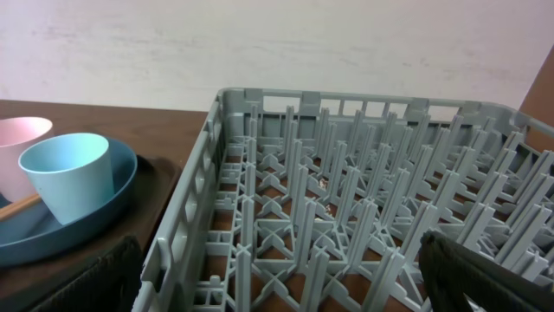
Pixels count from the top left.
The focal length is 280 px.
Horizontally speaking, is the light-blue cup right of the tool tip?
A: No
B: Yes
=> A
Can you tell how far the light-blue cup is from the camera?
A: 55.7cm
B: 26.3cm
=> B
